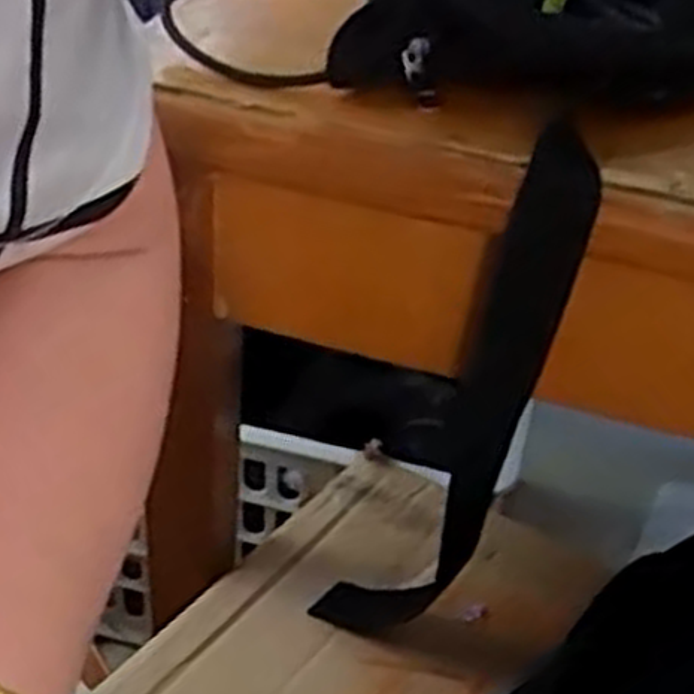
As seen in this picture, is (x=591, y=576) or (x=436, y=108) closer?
(x=436, y=108)

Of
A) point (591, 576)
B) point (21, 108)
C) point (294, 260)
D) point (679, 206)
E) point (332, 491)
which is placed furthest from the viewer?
point (332, 491)

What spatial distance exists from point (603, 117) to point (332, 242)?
0.12 meters

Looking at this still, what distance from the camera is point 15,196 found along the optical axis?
0.28m

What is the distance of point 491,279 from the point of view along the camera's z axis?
1.601 ft

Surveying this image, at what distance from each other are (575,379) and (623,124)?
110 millimetres

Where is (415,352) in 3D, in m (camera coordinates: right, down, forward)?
(0.031, 0.003, 0.532)

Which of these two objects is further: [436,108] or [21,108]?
[436,108]

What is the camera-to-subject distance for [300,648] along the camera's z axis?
63.0cm

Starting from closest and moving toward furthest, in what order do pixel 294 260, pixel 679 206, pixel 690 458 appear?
pixel 679 206 < pixel 294 260 < pixel 690 458

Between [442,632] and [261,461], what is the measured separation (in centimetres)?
22.8

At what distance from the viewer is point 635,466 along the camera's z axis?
3.555ft

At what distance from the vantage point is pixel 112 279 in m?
0.33

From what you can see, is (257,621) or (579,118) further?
(257,621)

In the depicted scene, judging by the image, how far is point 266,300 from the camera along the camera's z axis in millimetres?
548

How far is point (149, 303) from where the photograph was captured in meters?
0.33

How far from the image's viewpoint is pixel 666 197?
458mm

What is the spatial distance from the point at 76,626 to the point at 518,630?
0.39 meters

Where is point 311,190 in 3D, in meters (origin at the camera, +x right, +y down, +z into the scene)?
(-0.015, -0.065, 0.501)

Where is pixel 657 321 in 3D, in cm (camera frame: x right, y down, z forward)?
(12.5, -1.0, 48.4)

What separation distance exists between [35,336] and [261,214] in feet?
0.74

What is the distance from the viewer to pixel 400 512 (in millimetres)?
718

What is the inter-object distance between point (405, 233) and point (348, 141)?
0.04 meters
